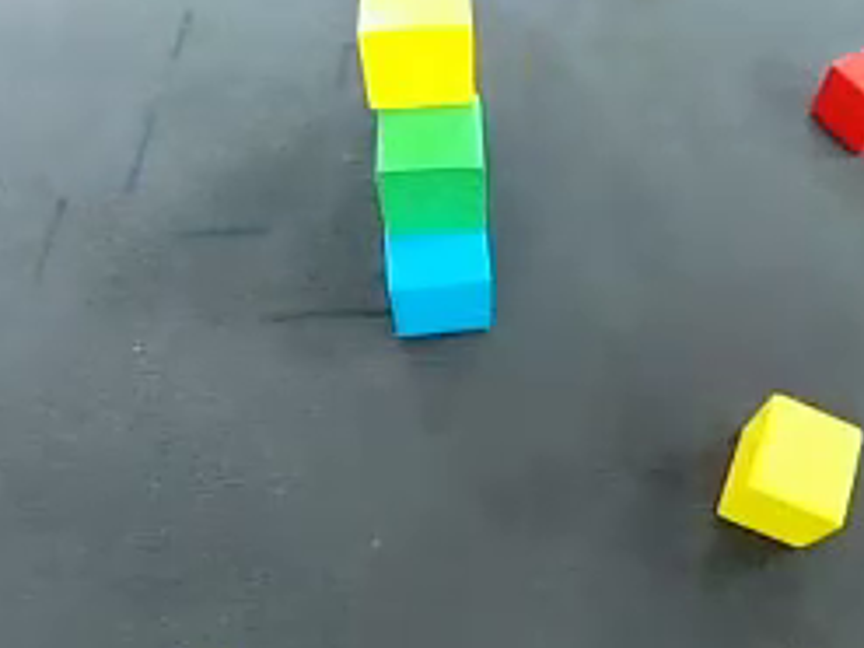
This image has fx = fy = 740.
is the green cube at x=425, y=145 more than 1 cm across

yes

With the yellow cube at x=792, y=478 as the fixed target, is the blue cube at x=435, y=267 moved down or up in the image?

down

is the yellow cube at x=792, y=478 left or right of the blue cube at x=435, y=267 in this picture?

right

